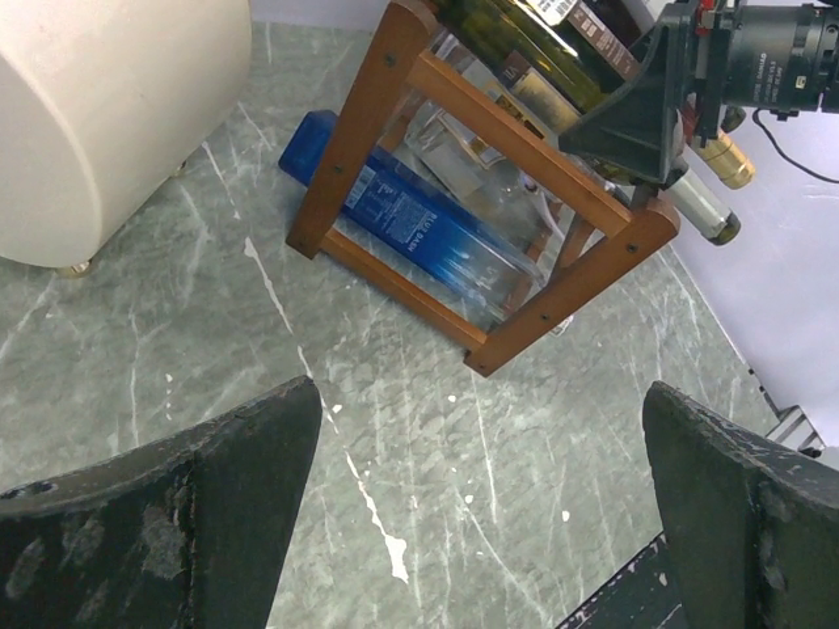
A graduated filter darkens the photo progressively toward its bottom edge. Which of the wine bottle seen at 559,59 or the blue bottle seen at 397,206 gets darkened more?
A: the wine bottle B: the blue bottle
B
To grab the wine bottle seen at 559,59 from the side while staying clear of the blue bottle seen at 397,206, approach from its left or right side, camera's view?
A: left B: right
B
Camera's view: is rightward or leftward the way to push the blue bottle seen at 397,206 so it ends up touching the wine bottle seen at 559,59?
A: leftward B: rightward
B
